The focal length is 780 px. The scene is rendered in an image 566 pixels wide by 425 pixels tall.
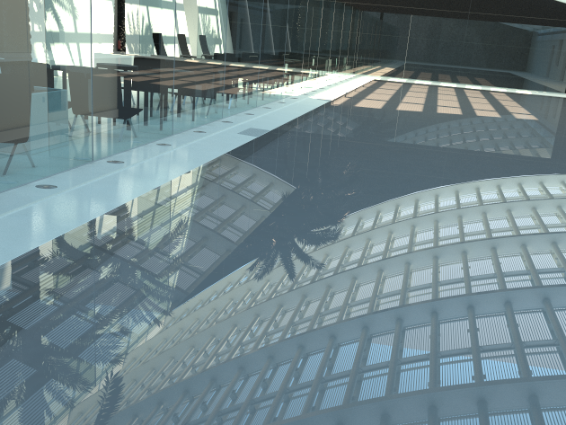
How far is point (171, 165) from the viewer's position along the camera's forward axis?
9.33 m

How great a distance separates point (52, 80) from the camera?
25.7ft

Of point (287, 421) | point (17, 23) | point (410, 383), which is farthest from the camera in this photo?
point (17, 23)

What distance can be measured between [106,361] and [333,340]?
1.25 metres

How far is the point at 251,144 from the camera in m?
11.8

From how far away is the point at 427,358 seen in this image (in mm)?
4105

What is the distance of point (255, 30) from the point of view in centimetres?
1630

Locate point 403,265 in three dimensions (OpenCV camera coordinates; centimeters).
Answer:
(91, 40, 591)

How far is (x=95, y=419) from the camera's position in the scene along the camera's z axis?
313 cm

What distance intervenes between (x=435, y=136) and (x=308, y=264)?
32.4ft

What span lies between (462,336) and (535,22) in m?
35.2

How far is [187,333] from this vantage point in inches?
164

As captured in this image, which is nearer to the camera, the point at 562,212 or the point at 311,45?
the point at 562,212

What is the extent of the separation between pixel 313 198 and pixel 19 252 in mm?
3553

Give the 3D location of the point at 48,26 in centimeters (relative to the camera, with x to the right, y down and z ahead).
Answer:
(-217, -167, 769)

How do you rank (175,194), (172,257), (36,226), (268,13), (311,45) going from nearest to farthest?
(172,257) → (36,226) → (175,194) → (268,13) → (311,45)

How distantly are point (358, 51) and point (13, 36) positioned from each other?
31.2m

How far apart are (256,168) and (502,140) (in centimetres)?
718

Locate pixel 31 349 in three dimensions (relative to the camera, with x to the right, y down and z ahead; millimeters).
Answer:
(-1235, 662, 3788)

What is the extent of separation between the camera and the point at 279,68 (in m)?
19.3

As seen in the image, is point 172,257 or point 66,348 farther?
point 172,257

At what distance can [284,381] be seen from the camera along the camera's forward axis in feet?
12.0

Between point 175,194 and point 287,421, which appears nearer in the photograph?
point 287,421
